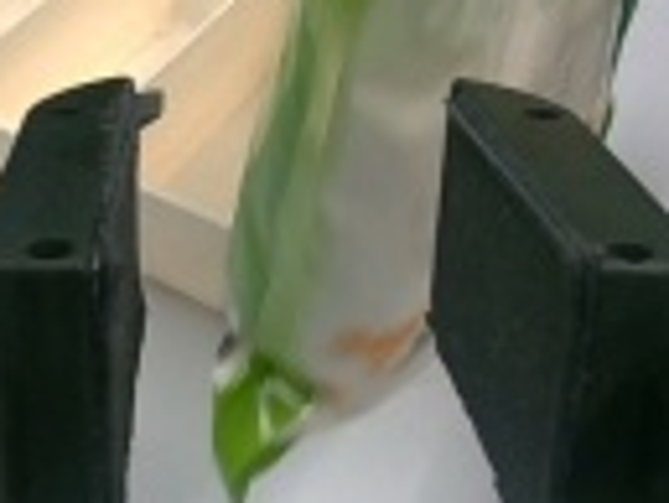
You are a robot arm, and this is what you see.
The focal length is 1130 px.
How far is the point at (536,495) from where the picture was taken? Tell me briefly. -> The point at (536,495) lies at roughly 9.1 centimeters from the camera.
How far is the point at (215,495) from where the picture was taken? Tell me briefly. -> The point at (215,495) lies at roughly 32.4 centimeters from the camera.
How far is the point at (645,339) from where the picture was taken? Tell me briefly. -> The point at (645,339) lies at roughly 8.4 centimeters from the camera.
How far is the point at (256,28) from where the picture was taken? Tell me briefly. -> The point at (256,28) lies at roughly 41.6 centimeters from the camera.
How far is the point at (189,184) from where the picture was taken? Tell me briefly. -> The point at (189,184) lies at roughly 40.2 centimeters from the camera.
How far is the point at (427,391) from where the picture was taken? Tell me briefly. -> The point at (427,391) lies at roughly 36.3 centimeters from the camera.
